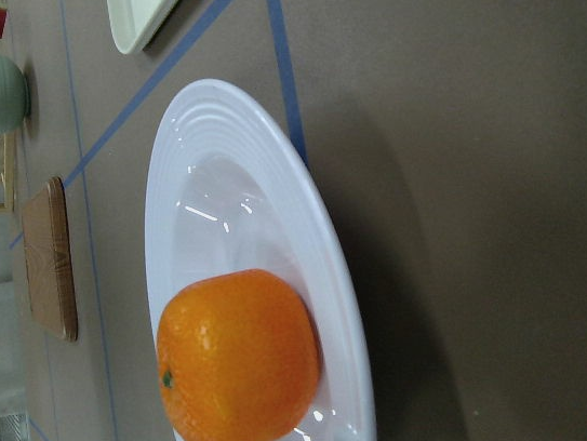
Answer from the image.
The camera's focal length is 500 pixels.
<question>Please report the distance between the lens and point (x=264, y=348). Round it. Reply in plain English.</question>
<answer>It's roughly 18 cm from the lens.</answer>
<question>Could you estimate how much farther point (x=231, y=106) is from the camera than point (x=320, y=211)? Round it. Reply in plain English.</question>
<answer>Just about 4 cm.</answer>
<question>Would you say point (x=304, y=332) is behind point (x=578, y=52), depth-wise, from the camera's view? True or false?</question>
<answer>True</answer>
